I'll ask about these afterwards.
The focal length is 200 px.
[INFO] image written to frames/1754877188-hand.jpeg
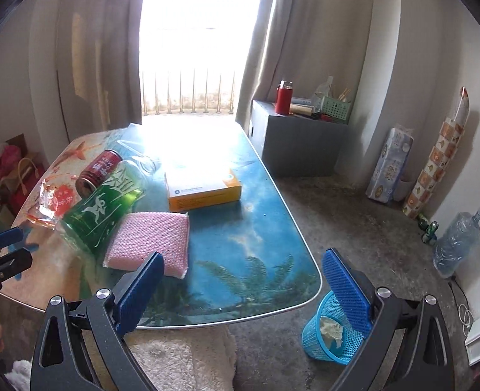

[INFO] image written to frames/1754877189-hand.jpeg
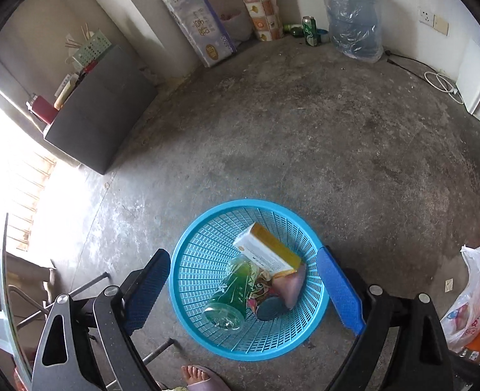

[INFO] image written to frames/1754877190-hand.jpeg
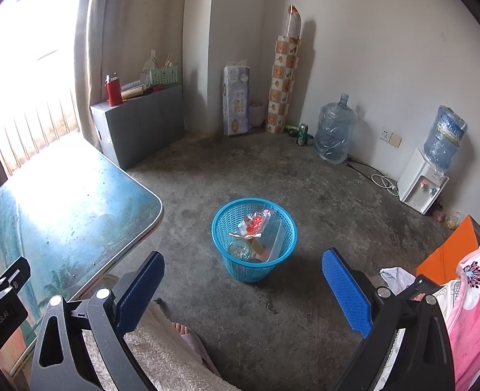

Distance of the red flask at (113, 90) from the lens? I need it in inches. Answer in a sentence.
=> The distance from the camera to the red flask at (113, 90) is 30.9 inches.
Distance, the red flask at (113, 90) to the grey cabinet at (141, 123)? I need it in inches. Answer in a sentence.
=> In the real scene, the red flask at (113, 90) and the grey cabinet at (141, 123) are separated by 11.2 inches, point to point.
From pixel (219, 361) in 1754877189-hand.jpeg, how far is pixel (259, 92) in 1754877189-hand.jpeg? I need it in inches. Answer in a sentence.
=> A string stretched from pixel (219, 361) in 1754877189-hand.jpeg to pixel (259, 92) in 1754877189-hand.jpeg would measure 35.4 inches.
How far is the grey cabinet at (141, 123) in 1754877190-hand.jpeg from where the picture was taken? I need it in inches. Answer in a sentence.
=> The grey cabinet at (141, 123) in 1754877190-hand.jpeg lies at roughly 40.1 inches from the camera.
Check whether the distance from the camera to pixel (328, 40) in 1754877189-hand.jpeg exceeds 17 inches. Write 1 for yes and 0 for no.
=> 1
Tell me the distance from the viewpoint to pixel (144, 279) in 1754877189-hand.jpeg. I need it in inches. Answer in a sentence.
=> Pixel (144, 279) in 1754877189-hand.jpeg has a depth from the camera of 3.2 inches.
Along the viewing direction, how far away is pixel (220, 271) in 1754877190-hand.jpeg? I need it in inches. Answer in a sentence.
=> Judging by eye, pixel (220, 271) in 1754877190-hand.jpeg is 26.6 inches from the camera.
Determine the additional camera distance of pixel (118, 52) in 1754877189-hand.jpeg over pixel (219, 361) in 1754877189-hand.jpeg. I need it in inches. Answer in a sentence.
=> The extra depth of pixel (118, 52) in 1754877189-hand.jpeg over pixel (219, 361) in 1754877189-hand.jpeg is 8.9 inches.
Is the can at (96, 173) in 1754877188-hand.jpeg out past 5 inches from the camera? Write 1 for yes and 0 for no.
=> 1
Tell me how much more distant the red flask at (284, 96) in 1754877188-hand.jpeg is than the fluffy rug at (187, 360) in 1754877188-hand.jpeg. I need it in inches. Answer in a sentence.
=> Relative to the camera, the red flask at (284, 96) in 1754877188-hand.jpeg is deeper than the fluffy rug at (187, 360) in 1754877188-hand.jpeg by 30.9 inches.
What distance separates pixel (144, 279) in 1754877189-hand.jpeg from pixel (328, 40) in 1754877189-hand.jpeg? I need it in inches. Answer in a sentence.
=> Measured in 3D, the distance from pixel (144, 279) in 1754877189-hand.jpeg to pixel (328, 40) in 1754877189-hand.jpeg is 45.3 inches.
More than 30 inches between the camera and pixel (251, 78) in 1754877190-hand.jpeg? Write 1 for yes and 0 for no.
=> 1
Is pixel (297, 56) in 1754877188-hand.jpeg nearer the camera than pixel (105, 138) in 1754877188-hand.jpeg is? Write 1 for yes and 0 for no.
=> 0
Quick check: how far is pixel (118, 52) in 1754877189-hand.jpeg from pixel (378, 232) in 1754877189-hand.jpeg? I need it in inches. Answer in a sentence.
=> Measured in 3D, the distance from pixel (118, 52) in 1754877189-hand.jpeg to pixel (378, 232) in 1754877189-hand.jpeg is 48.1 inches.
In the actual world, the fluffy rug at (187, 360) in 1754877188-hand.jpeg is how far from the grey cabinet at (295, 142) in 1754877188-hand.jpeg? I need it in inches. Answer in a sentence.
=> The fluffy rug at (187, 360) in 1754877188-hand.jpeg and the grey cabinet at (295, 142) in 1754877188-hand.jpeg sit about 43.8 inches from each other.
